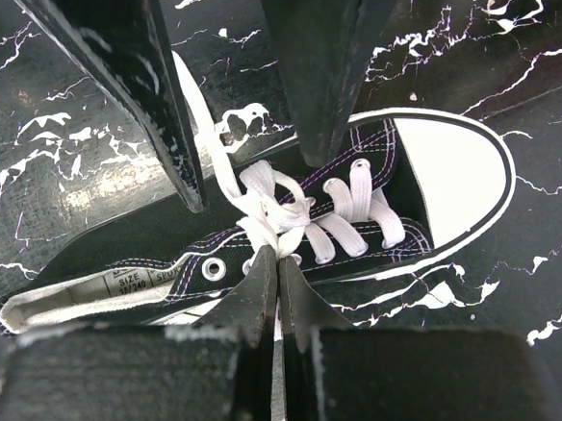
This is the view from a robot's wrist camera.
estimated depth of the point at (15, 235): 24 cm.
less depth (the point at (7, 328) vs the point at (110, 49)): The point at (110, 49).
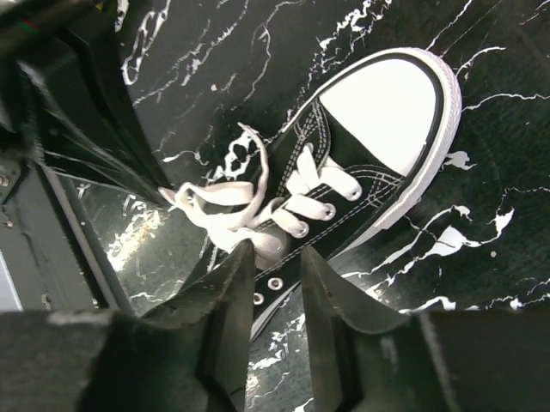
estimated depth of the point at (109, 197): 34 cm.
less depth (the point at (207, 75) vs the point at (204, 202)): The point at (204, 202).
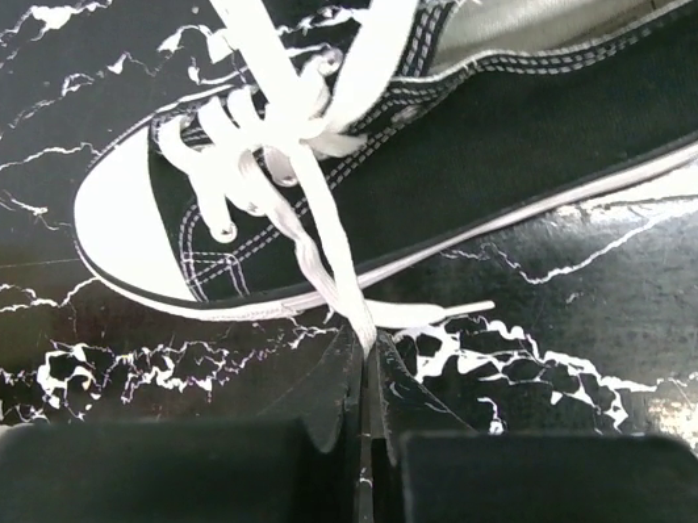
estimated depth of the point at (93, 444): 3 cm.
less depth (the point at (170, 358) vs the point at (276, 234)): The point at (276, 234).
